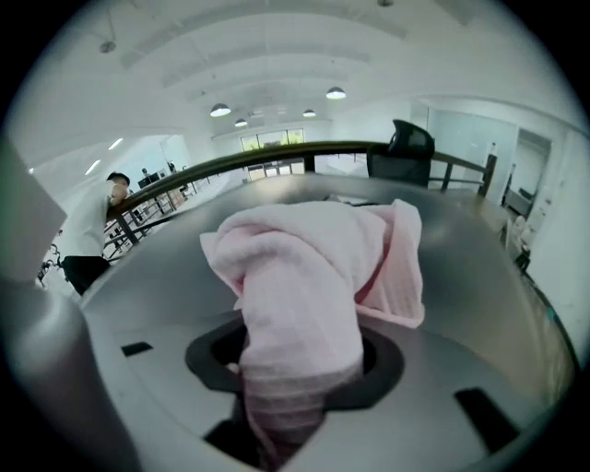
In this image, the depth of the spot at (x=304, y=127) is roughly 4.51 meters.
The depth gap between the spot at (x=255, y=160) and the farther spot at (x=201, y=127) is 2.63 meters.
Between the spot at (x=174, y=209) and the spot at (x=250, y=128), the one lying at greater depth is the spot at (x=250, y=128).
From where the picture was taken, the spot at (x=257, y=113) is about 3.70 meters away.
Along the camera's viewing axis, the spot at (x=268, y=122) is 4.12 meters out.
